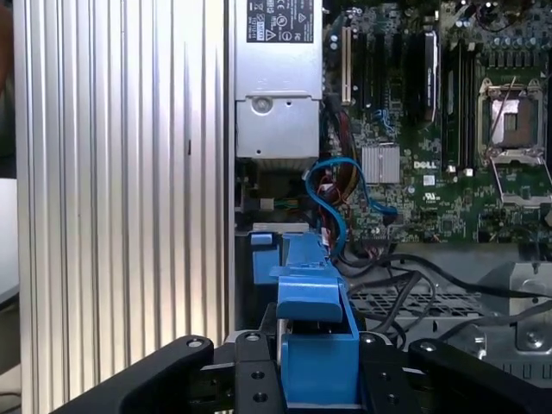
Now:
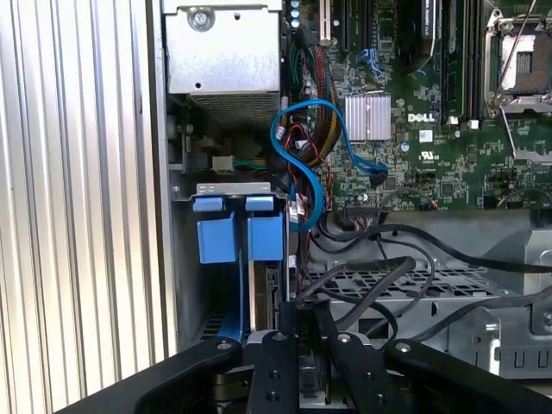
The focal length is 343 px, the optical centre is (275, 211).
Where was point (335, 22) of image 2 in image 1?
[355, 87]
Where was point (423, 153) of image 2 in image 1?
[426, 195]
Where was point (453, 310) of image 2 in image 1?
[450, 327]
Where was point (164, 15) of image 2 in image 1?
[236, 101]
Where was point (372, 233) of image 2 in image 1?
[383, 261]
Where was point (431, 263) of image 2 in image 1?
[433, 288]
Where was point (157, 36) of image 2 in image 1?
[231, 116]
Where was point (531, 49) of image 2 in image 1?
[516, 111]
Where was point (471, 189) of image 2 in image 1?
[467, 225]
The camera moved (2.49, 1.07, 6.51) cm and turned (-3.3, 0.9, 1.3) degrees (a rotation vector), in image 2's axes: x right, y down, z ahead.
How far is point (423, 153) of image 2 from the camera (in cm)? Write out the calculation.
Match in image 1: (426, 195)
Lens distortion: small
Corrected for the turn = (426, 195) rotated by (3.3, -0.9, -1.3) degrees = (420, 172)
Parallax in y = 172 - 153 = 19 px
Pixels from centre = 172 - 211 = -39 px
Depth = (focal length × move down - pixels from centre × move ahead) / parallax = (343 × 1.07 - (-39) × 6.51) / 19 = (367.01 - (-253.89)) / 19 = 620.9 / 19 = 32.7 cm
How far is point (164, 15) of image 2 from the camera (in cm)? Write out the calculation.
Match in image 1: (236, 101)
Lens distortion: small
Corrected for the turn = (236, 101) rotated by (3.3, -0.9, -1.3) degrees = (227, 80)
Parallax in y = 80 - 15 = 65 px
Pixels from centre = 80 - 211 = -131 px
Depth = (focal length × move down - pixels from centre × move ahead) / parallax = (343 × 1.07 - (-131) × 6.51) / 65 = (367.01 - (-852.81)) / 65 = 1219.82 / 65 = 18.8 cm
